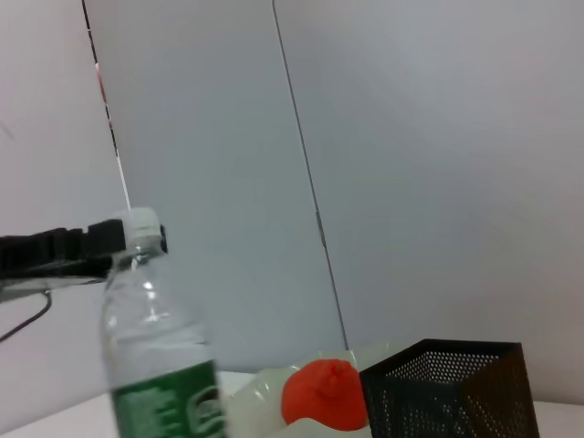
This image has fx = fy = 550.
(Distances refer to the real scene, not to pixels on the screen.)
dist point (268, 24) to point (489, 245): 37.4 cm
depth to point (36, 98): 87.6 cm
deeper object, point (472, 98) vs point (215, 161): point (215, 161)
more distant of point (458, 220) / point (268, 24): point (268, 24)
